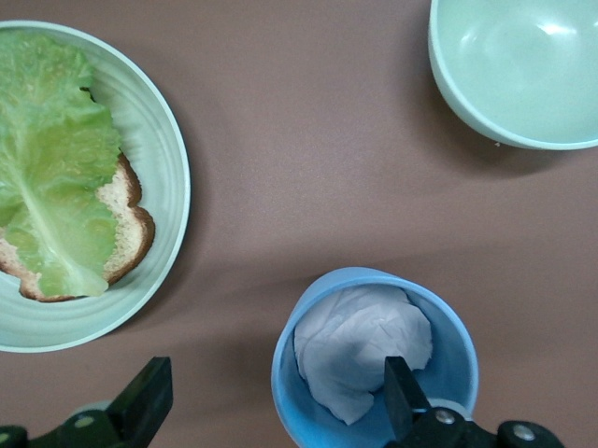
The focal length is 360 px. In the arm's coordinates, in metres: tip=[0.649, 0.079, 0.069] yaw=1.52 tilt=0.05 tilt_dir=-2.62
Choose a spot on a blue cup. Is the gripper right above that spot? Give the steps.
Blue cup: at (449, 377)
Where the gripper would land: (279, 364)
Offset right in the picture ≈ 0.076 m
Offset up in the picture ≈ -0.005 m
Picture right, in the arm's axes = (cos(yaw), sin(yaw)) = (cos(1.52), sin(1.52)) = (0.051, 0.999)
Picture up, in the arm's axes = (-sin(yaw), cos(yaw)) = (-0.999, 0.051)
Move = offset right * picture right + offset up * picture up = 0.076 * (0.051, 0.999) + (-0.005) * (-0.999, 0.051) = (0.009, 0.076) m
Goal = tip + move = (0.649, 0.079) + (0.009, 0.076) = (0.658, 0.155) m
Length of the move = sqrt(0.009^2 + 0.076^2) = 0.077 m
Lined up (within 0.02 m)? 0.077 >= 0.02, so no
